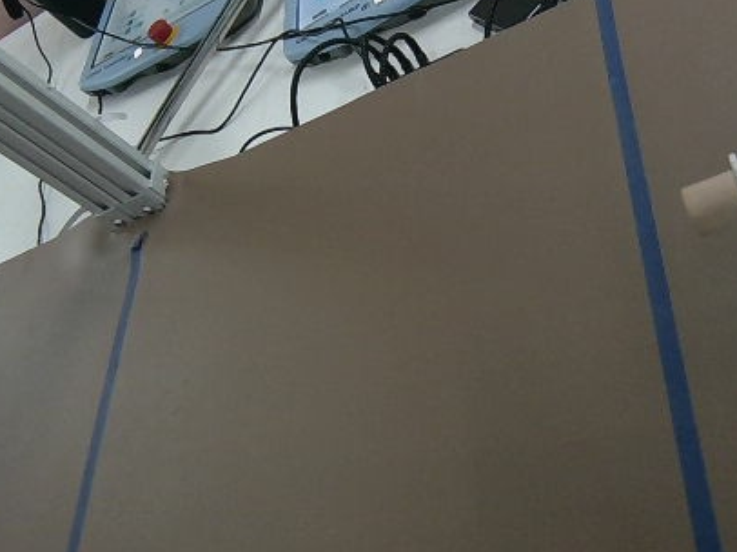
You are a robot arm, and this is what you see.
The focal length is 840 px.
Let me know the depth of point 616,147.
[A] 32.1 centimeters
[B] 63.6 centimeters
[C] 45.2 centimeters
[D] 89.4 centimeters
C
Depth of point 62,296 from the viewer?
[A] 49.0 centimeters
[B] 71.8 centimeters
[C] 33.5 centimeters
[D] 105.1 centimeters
B
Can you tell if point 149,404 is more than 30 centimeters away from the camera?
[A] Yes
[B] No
A
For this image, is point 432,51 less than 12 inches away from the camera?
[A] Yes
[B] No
B
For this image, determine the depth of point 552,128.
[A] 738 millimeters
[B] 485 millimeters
B
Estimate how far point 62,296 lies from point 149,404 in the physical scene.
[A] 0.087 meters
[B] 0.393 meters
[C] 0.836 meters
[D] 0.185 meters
D
